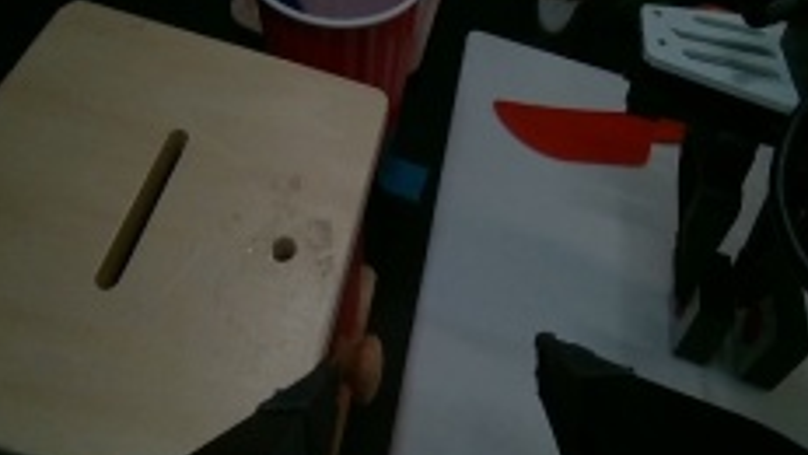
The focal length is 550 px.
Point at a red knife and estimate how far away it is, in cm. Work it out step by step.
Pixel: (592, 131)
Opposite edges: (584, 163), (588, 111)
Span in the image = √((588 − 584)² + (163 − 111)²) = 52 px
Real span ≈ 3.8 cm
Depth = focal length × real span ÷ span in the image = 550 × 3.8 ÷ 52 = 40.2 cm
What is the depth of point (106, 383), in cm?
16.0
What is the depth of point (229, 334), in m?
0.17
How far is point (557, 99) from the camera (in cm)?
40.8
